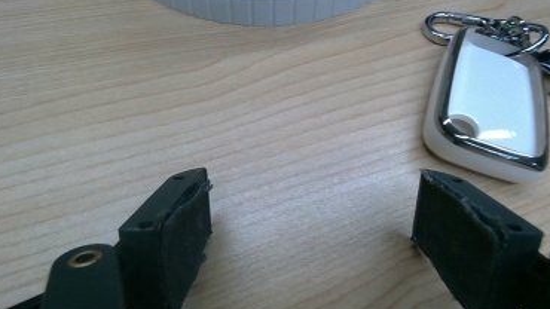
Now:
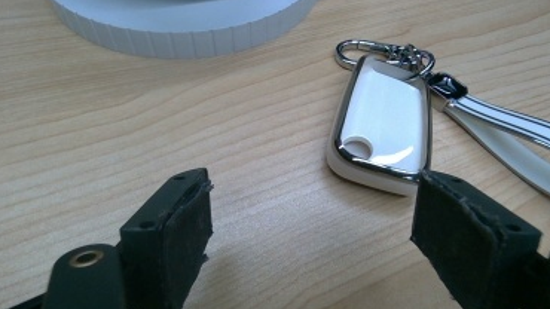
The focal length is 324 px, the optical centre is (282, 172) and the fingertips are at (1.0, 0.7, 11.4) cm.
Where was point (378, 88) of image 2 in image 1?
[480, 64]
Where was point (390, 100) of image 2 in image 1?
[494, 76]
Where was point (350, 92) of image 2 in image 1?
[451, 67]
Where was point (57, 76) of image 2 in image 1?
[132, 39]
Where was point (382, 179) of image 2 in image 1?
[488, 162]
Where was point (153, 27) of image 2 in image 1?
out of view
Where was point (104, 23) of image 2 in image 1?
out of view
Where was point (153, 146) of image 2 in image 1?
[234, 114]
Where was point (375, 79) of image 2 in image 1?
[476, 54]
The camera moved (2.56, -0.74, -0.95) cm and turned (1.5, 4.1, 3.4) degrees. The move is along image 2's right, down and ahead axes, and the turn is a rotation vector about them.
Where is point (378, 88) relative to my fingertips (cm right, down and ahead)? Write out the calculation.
In image 1: (480, 64)
Lens distortion: small
With the camera's turn undone = (480, 64) rotated by (-1.5, -4.1, -3.4) degrees = (442, 67)
Shift in x = 442 − 378 = 64 px
Pixels from centre = 442 − 282 = 160 px
Depth = (focal length × move right − pixels from centre × move ahead) ÷ shift = (324 × 2.56 − 160 × (-0.95)) ÷ 64 = (829.44 − (-152)) ÷ 64 = 981.44 ÷ 64 = 15.3 cm
Right of the camera = (x − centre x) × depth ÷ focal length = (378 − 282) × 15.3 ÷ 324 = 4.5 cm
Down from the camera = (y − centre y) × depth ÷ focal length = (88 − 172) × 15.3 ÷ 324 = -4.0 cm
Offset = (right, down, depth) − fingertips = (4.5, -4.0, 15.3) − (1.0, 0.7, 11.4) = (3.5, -4.7, 3.9) cm
Between the fingers? no
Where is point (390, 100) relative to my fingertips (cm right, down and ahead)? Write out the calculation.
In image 1: (494, 76)
Lens distortion: small
With the camera's turn undone = (494, 76) rotated by (-1.5, -4.1, -3.4) degrees = (455, 78)
Shift in x = 455 − 390 = 65 px
Pixels from centre = 455 − 282 = 173 px
Depth = (focal length × move right − pixels from centre × move ahead) ÷ shift = (324 × 2.56 − 173 × (-0.95)) ÷ 65 = (829.44 − (-164.35)) ÷ 65 = 993.79 ÷ 65 = 15.3 cm
Right of the camera = (x − centre x) × depth ÷ focal length = (390 − 282) × 15.3 ÷ 324 = 5.1 cm
Down from the camera = (y − centre y) × depth ÷ focal length = (100 − 172) × 15.3 ÷ 324 = -3.4 cm
Offset = (right, down, depth) − fingertips = (5.1, -3.4, 15.3) − (1.0, 0.7, 11.4) = (4.1, -4.1, 3.9) cm
Between the fingers? no
